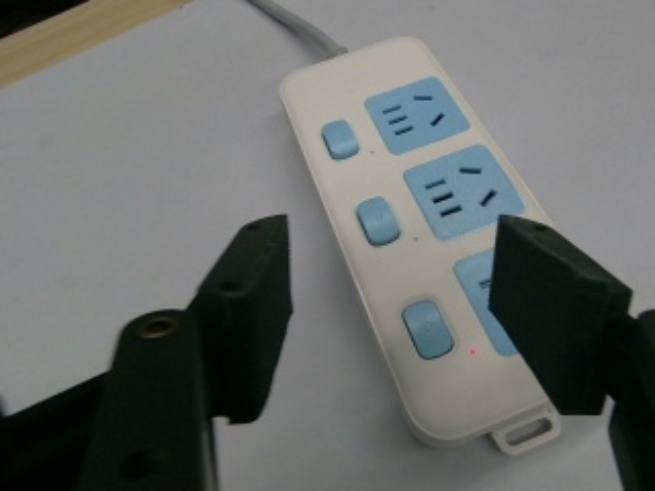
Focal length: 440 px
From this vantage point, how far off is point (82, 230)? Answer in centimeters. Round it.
Depth: 22 cm.
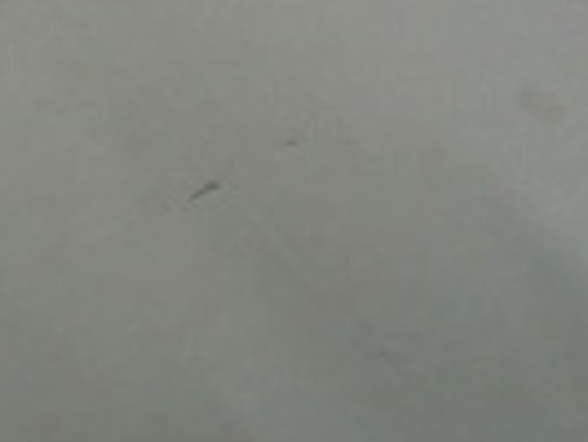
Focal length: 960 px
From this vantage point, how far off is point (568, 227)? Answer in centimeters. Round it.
Depth: 19 cm.
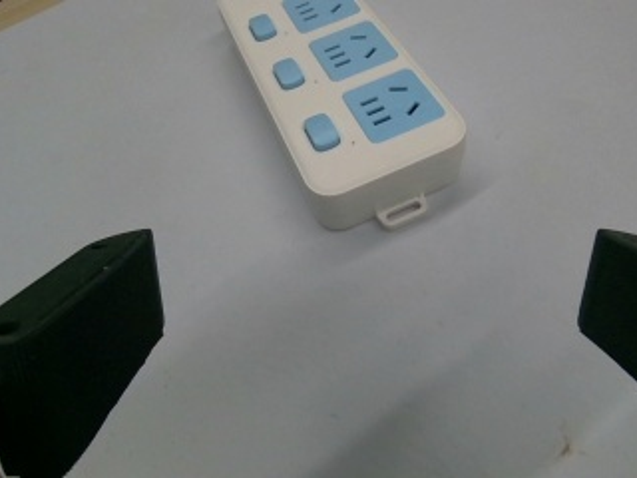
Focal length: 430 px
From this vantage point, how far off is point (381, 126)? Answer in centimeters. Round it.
Depth: 18 cm.
